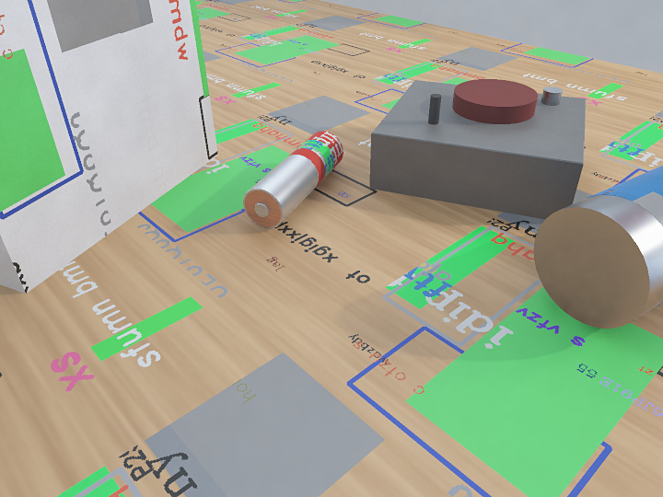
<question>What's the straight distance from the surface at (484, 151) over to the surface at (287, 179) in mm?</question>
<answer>92</answer>
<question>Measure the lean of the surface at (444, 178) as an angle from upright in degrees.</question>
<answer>0</answer>
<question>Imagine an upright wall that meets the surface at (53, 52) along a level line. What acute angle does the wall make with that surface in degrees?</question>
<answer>0</answer>
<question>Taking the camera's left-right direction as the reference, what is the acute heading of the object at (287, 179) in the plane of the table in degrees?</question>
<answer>66</answer>
